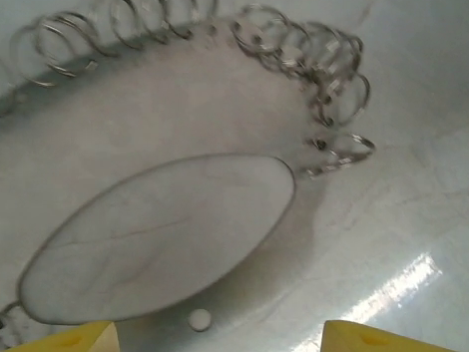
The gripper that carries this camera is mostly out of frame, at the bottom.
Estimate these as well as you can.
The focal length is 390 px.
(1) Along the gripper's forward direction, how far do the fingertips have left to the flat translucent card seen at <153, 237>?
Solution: Along the tool axis, the flat translucent card seen at <153, 237> sits beyond the tool tip by 6.1 cm.
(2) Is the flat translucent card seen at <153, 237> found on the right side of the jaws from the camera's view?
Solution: No.
